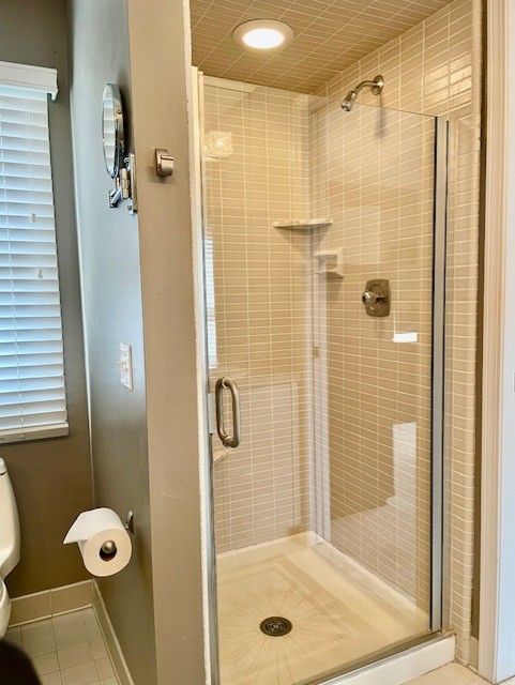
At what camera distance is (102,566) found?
4.09 ft

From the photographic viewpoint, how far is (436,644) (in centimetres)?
166

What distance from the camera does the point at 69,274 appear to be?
1.96 m

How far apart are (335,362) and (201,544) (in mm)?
1217

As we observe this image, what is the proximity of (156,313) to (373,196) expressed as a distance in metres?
1.25

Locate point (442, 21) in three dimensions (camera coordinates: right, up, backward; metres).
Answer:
(0.62, 1.07, -1.59)

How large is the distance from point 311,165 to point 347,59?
1.49ft

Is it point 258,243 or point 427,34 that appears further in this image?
point 258,243

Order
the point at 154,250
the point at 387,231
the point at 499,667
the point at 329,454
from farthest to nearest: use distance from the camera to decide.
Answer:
the point at 329,454 > the point at 387,231 > the point at 499,667 > the point at 154,250

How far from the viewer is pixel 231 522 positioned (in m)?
2.12

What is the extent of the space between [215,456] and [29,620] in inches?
49.2

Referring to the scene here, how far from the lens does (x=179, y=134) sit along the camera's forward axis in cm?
115

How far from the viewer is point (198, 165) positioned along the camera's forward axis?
129 centimetres

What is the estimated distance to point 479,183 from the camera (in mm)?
1530

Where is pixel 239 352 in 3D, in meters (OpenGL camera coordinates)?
(-0.08, -0.05, -2.14)

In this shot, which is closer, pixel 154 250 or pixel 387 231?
pixel 154 250

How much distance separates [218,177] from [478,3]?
1047 mm

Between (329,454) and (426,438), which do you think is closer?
(426,438)

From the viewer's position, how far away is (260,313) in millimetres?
2229

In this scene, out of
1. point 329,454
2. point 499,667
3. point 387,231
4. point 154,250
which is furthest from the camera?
point 329,454

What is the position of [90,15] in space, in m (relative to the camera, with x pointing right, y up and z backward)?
(-0.52, 1.01, -1.47)

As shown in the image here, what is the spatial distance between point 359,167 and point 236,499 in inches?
61.9

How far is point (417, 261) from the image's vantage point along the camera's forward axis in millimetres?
1799
